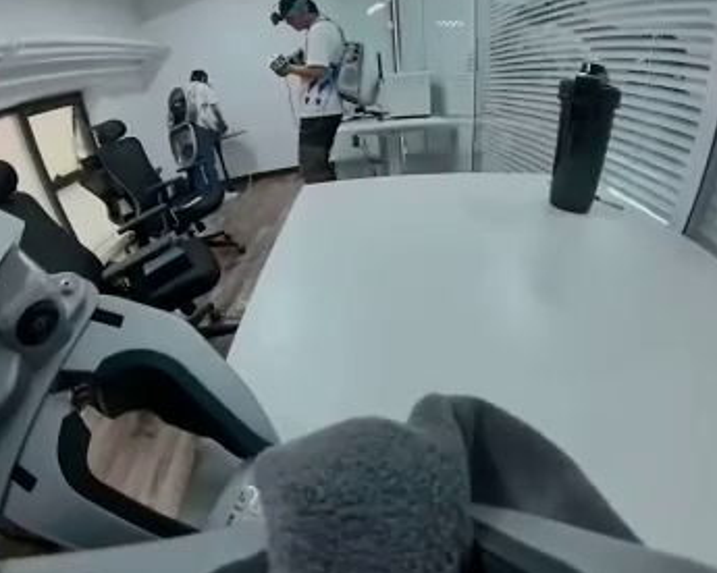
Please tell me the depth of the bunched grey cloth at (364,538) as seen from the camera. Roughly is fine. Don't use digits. Six centimetres
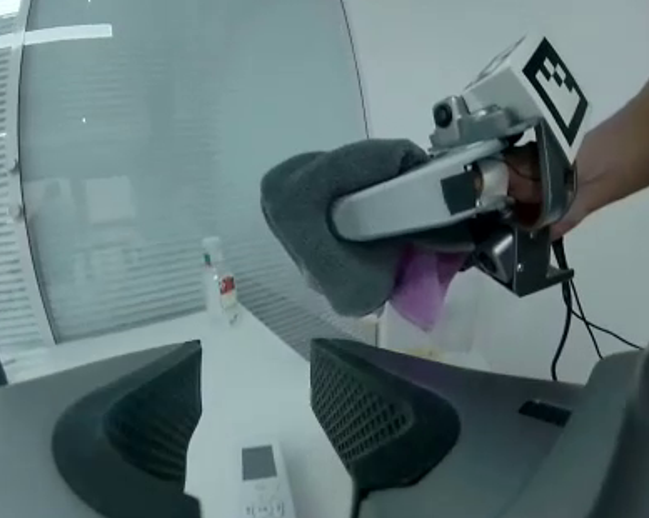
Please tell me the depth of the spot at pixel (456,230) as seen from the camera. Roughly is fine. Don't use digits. Fourteen centimetres
